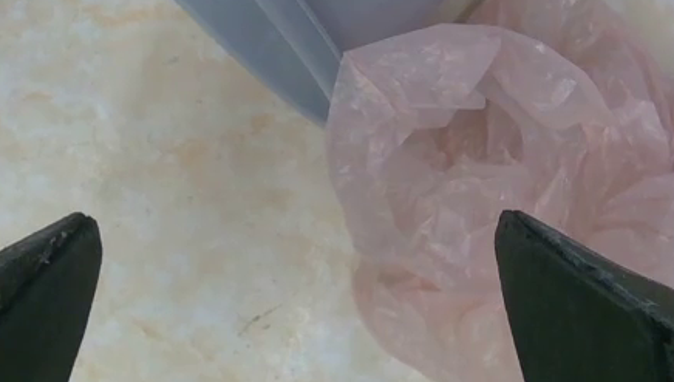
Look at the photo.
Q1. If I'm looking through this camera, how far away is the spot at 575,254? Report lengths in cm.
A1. 11.7 centimeters

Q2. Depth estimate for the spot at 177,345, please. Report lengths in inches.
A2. 16.3 inches

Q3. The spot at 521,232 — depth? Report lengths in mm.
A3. 137 millimeters

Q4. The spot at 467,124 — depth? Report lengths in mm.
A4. 294 millimeters

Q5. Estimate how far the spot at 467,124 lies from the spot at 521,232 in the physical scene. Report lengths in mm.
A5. 163 millimeters

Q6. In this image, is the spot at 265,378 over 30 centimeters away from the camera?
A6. Yes

